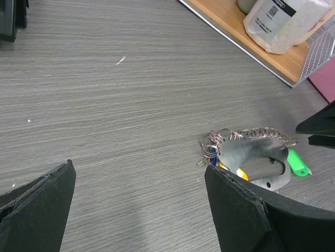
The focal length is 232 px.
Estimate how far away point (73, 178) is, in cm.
14.6
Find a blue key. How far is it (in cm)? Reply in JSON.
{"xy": [214, 159], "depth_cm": 30.0}
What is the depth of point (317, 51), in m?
0.477
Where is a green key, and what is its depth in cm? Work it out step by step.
Pixel: (296, 162)
Edge pixels: (288, 154), (305, 175)
Span in pixels = sqrt((305 - 288)**2 + (175 - 154)**2) = 27 px
Physical span ~ 3.9 cm
Distance = focal length * physical span / span in pixels = 232 * 3.9 / 27 = 33.5 cm
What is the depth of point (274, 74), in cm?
46.1
